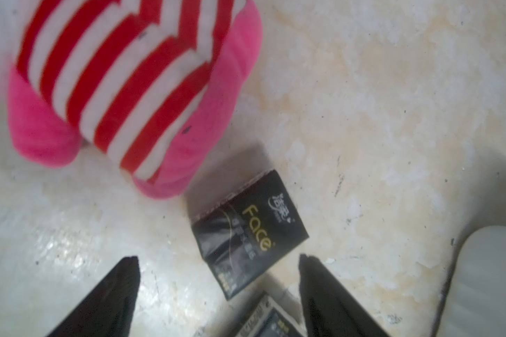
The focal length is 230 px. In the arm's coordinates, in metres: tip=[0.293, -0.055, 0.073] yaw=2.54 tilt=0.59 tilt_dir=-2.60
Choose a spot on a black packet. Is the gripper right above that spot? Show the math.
Black packet: pixel (253, 229)
Spot straight below the gripper: (205, 235)
Error right in the image ≈ 0.028 m
Error up in the image ≈ 0.002 m
Image right, in the arm's axes = (cos(yaw), sin(yaw)) = (cos(2.54), sin(2.54)) = (-0.824, 0.566)
Image up, in the arm's axes = (-sin(yaw), cos(yaw)) = (-0.566, -0.824)
Move = error right · image right + error up · image up = 0.028 · (-0.824, 0.566) + 0.002 · (-0.566, -0.824) = (-0.024, 0.014) m
Target = tip + move = (0.293, -0.055) + (-0.024, 0.014) = (0.269, -0.041) m
Distance to move = √((-0.024)² + 0.014²) = 0.028 m
Lined up (within 0.02 m)? 0.028 ≥ 0.02, so no
